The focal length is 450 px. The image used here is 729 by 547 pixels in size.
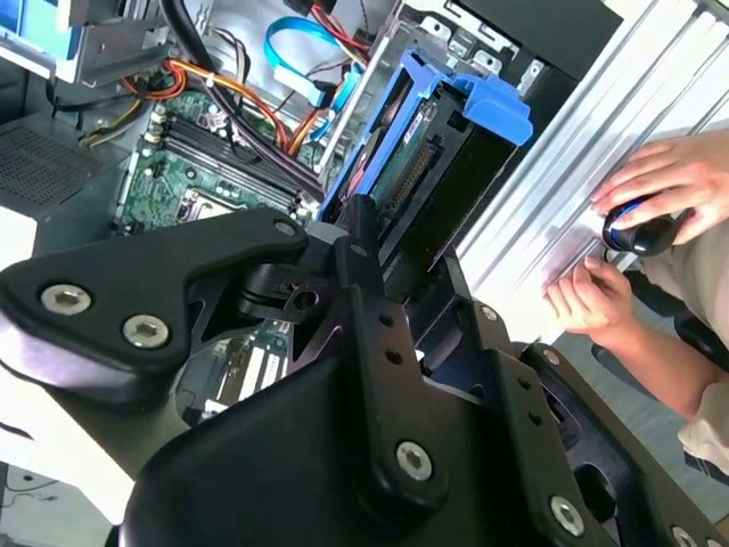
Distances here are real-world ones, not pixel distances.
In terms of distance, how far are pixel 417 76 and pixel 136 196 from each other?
38.5 centimetres

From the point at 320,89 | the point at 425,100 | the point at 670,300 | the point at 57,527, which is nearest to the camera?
the point at 425,100

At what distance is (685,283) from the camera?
0.641 m

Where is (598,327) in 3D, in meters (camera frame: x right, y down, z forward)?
(0.254, 0.061, 0.484)

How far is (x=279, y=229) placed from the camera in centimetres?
11.1

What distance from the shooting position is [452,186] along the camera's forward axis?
5.23 inches

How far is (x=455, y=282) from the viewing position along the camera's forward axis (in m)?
0.137

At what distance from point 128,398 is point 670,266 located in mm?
799

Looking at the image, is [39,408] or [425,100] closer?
[39,408]

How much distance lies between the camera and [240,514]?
55 mm

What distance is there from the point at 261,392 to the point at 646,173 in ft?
1.506

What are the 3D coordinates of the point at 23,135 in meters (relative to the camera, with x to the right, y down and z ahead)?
(-0.285, -0.114, 0.374)

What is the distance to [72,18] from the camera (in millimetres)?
219

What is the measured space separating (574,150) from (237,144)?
0.325 metres

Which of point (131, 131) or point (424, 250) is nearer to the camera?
point (424, 250)

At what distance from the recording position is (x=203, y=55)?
1.011 ft

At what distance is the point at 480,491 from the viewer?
0.073 metres

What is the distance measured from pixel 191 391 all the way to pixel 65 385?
0.400 meters

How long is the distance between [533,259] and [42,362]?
19.85 inches

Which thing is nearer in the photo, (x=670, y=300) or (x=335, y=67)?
(x=335, y=67)

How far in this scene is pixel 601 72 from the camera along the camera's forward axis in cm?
40.6

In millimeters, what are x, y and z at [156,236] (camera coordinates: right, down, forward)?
(-40, -7, 87)

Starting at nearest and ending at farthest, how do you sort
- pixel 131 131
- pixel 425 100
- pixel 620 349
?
pixel 425 100, pixel 131 131, pixel 620 349
